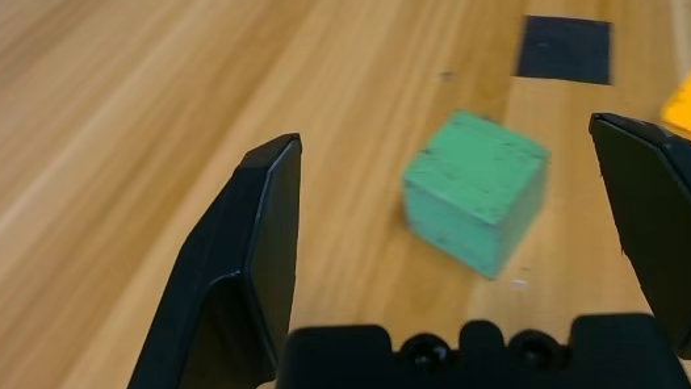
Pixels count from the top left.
> How wide does the hand have to open to take the green block near (474, 191) (meters)? Round it.
I'd put it at 0.05m.
> depth of the green block near (474, 191)
Report lengths in meters. Round it.
0.18m from the camera.
